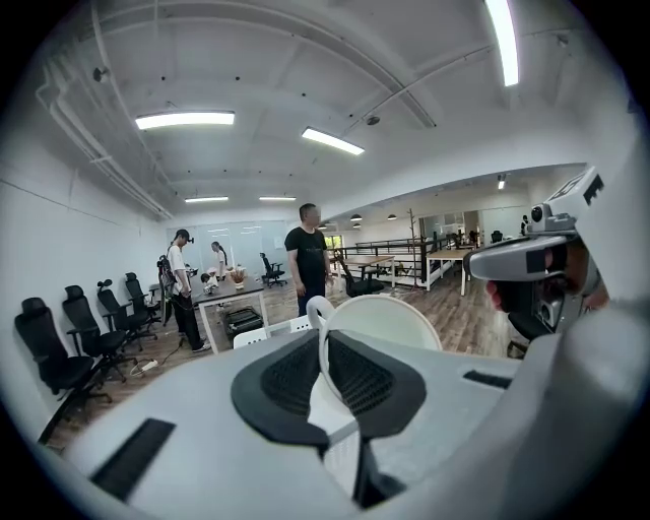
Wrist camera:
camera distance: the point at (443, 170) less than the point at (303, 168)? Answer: yep
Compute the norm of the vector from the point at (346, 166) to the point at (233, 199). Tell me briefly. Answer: 3.92 metres or so.
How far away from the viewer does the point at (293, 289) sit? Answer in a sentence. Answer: That's 4.31 metres.
